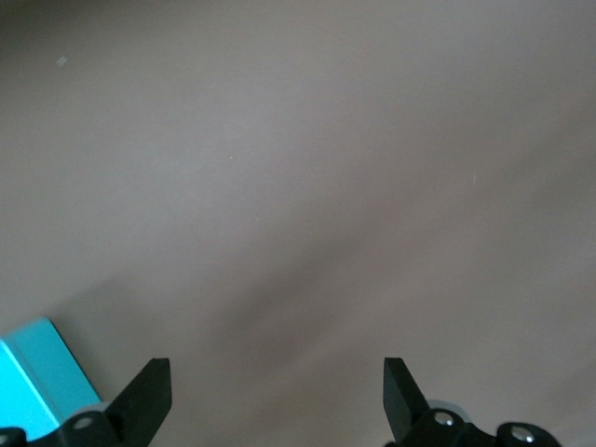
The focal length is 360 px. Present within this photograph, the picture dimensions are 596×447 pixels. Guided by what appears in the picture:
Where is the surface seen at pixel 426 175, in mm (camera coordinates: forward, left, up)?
(543, -190, 78)

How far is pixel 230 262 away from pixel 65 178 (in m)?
0.235

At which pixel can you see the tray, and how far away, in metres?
(37, 373), 0.394 metres

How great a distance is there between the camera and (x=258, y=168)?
1.633 ft

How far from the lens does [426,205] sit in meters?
0.549

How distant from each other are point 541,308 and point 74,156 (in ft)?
2.462

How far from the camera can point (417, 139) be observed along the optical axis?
53.4 centimetres

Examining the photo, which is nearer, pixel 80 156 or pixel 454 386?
pixel 80 156

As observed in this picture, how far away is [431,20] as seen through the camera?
51.7 cm

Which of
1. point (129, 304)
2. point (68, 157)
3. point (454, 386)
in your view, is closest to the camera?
point (68, 157)

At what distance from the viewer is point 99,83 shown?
450mm

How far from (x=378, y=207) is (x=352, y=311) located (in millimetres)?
162

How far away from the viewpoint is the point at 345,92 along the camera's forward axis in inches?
19.96

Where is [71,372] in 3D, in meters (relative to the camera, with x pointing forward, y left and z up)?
(0.453, 0.291, -0.184)

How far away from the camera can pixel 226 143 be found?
0.487 meters

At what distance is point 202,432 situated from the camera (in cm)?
52.8

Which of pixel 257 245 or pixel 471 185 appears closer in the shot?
pixel 257 245

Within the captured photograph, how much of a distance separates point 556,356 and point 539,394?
0.242 ft
